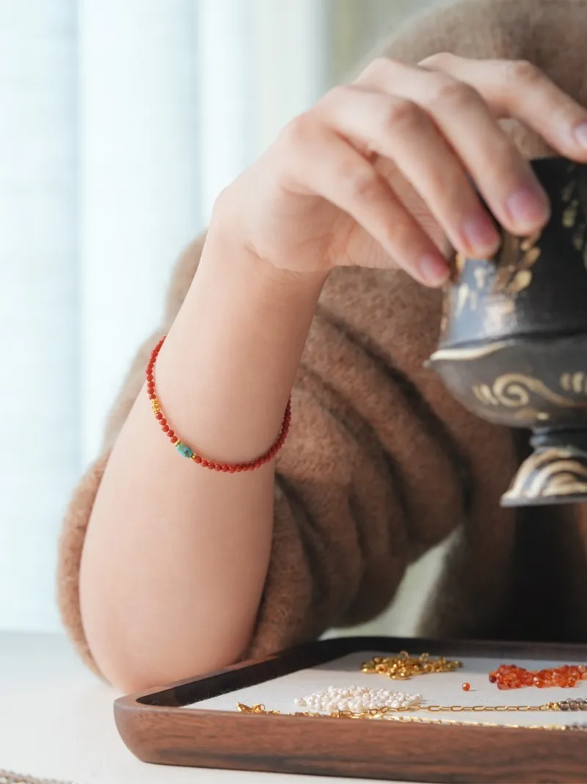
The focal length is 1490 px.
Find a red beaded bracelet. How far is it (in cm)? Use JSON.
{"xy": [191, 451], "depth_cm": 66.6}
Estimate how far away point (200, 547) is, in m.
0.683
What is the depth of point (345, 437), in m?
0.731
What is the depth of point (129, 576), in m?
0.693
